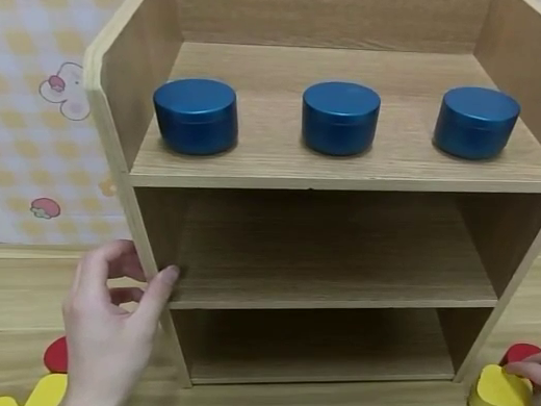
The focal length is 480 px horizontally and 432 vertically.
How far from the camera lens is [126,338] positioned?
361 millimetres

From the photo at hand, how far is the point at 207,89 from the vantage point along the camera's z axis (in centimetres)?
34.5

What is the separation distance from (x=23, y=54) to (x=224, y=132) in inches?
12.41

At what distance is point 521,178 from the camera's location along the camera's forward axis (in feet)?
1.077

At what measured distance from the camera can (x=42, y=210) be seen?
690mm

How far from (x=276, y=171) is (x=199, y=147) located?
57mm

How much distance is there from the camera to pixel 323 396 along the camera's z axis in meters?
0.512

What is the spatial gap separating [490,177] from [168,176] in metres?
0.219

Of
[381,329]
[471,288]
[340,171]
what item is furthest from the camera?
[381,329]

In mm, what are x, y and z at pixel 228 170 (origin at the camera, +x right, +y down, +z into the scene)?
(-27, -24, 332)

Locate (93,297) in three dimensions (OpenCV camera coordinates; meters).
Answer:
(-0.128, 0.077, 0.361)

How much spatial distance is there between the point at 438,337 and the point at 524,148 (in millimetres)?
302

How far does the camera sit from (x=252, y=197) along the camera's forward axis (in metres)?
0.540

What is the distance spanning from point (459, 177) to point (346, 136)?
0.276 feet

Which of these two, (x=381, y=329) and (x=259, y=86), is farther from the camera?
(x=381, y=329)

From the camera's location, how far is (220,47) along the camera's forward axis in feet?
1.679

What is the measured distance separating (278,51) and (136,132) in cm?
21.6

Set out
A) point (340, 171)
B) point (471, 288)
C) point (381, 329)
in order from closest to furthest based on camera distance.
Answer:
point (340, 171) < point (471, 288) < point (381, 329)

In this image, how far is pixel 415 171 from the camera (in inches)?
13.11

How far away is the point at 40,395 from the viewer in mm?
483

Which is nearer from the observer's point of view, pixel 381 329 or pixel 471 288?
pixel 471 288

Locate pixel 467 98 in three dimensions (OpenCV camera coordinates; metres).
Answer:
(0.140, -0.082, 0.343)
